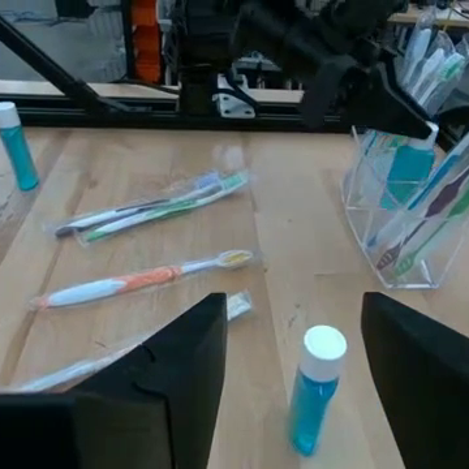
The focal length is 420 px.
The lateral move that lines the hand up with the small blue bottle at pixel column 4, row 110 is 25.9 cm to the left.
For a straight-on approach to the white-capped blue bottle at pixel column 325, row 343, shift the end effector 2.6 cm to the right and 7.1 cm down.
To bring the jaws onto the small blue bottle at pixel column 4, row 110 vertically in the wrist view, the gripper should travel 2.8 cm up.
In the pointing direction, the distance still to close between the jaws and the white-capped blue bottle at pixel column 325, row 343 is 8.7 cm.
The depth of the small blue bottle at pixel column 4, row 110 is 41.5 cm.
